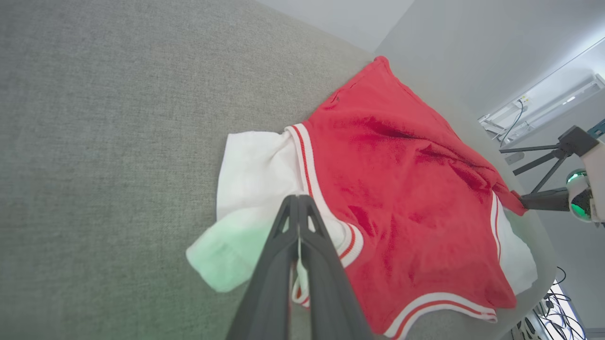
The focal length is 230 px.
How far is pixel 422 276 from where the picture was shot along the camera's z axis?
191 millimetres

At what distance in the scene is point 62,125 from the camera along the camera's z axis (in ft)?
0.405

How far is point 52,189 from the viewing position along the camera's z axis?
11.0cm

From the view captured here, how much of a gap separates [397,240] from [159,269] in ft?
0.558

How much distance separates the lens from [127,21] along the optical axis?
18.1cm

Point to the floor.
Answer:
[586, 264]

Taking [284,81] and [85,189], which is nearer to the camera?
[85,189]

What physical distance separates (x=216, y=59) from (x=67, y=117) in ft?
0.379

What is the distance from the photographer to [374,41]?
695mm

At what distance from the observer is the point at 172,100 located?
0.531 ft

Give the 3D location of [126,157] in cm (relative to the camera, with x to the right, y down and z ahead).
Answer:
(-10.0, -0.2, 13.2)

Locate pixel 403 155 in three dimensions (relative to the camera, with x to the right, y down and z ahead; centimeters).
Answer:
(10.8, -0.7, 24.6)

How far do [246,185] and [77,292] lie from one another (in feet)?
0.310

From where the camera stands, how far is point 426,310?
0.186 m

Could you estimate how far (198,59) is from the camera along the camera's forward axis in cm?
19.2

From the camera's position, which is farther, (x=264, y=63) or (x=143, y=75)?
(x=264, y=63)

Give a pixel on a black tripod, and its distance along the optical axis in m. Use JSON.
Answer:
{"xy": [558, 151], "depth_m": 0.956}

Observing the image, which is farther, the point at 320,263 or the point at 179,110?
the point at 179,110

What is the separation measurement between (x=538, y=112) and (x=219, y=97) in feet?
9.231
